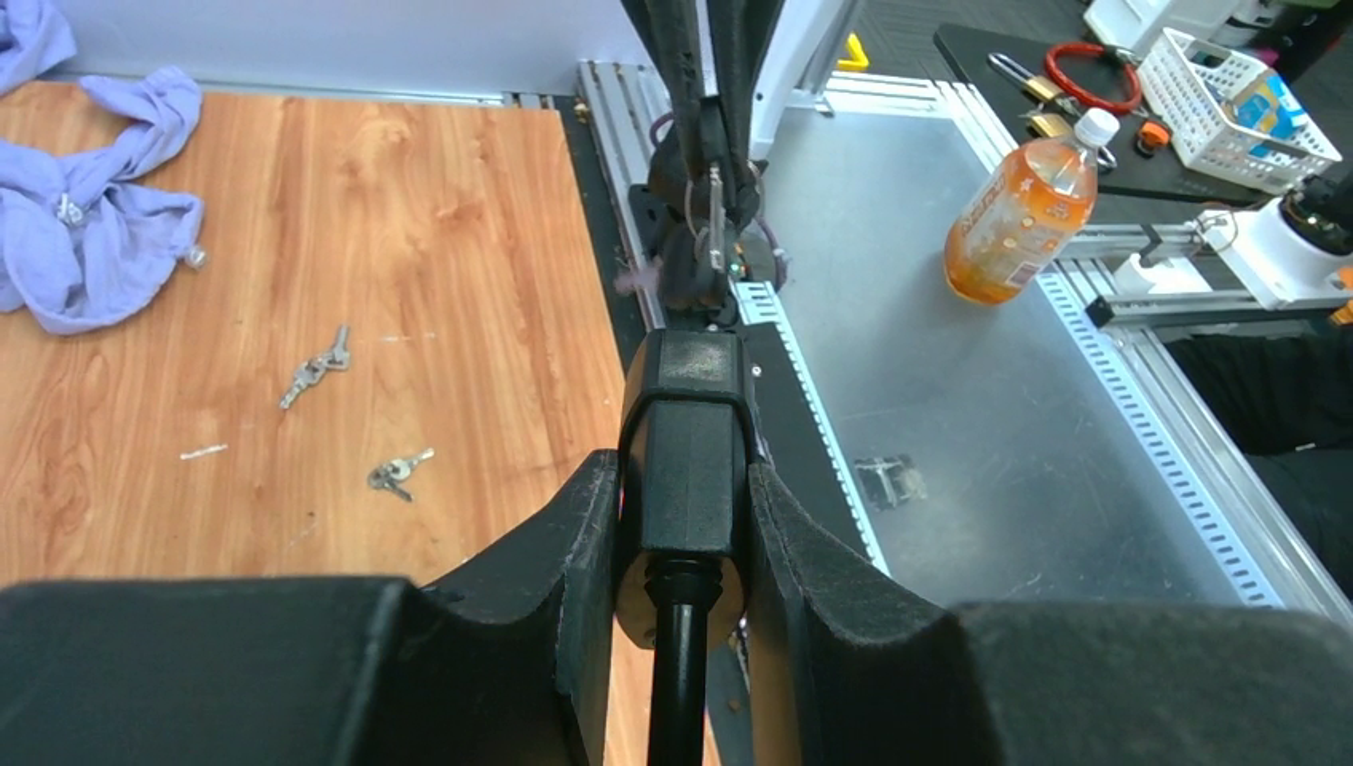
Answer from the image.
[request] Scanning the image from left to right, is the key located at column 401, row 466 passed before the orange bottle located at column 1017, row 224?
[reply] yes
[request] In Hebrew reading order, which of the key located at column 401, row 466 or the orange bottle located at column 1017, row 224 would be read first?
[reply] the orange bottle
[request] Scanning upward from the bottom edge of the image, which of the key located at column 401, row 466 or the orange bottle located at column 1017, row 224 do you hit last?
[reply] the orange bottle
